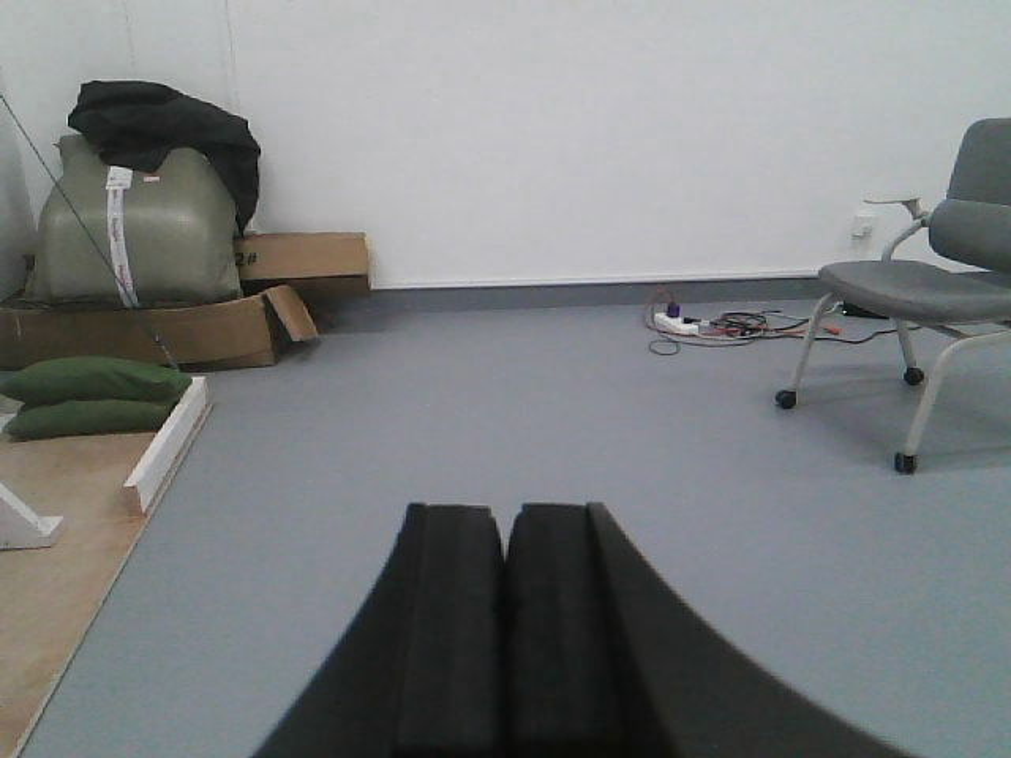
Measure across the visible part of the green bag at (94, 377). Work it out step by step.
Actual size ≈ 11.4 cm
Endpoints: (94, 357), (95, 398)
Apparent size = √((95 - 94)² + (398 - 357)²) = 41 px
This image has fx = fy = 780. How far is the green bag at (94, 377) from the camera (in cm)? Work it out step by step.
Distance = focal length × actual size / apparent size = 780 × 11.4 / 41 = 216.9 cm
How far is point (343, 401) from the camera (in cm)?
236.9
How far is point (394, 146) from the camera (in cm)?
296.9
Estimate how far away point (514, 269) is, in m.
3.192
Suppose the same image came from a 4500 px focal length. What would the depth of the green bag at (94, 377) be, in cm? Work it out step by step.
Distance = focal length × actual size / apparent size = 4500 × 11.4 / 41 = 1251.2 cm
